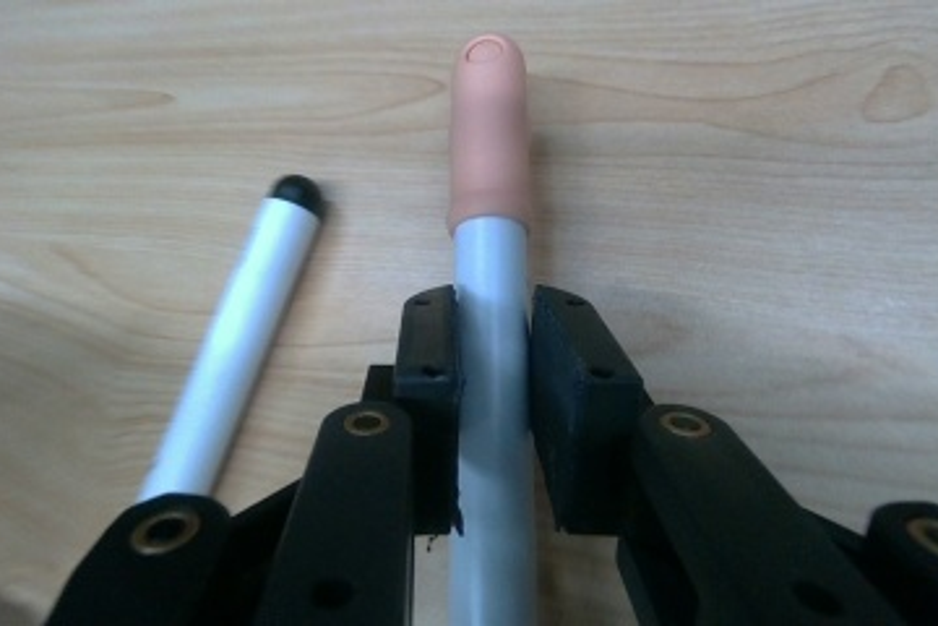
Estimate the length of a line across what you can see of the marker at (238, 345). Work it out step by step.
Real size ≈ 1.5 cm
Edge pixels: (206, 332), (264, 356)
Apparent size = √((264 - 206)² + (356 - 332)²) = 63 px
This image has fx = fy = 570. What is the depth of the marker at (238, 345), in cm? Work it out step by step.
Distance = focal length × real size / apparent size = 570 × 1.5 / 63 = 13.6 cm
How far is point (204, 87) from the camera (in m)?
0.19
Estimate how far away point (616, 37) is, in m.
0.14
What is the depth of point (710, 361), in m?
0.12
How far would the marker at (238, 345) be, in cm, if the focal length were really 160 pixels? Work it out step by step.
Distance = focal length × real size / apparent size = 160 × 1.5 / 63 = 3.8 cm
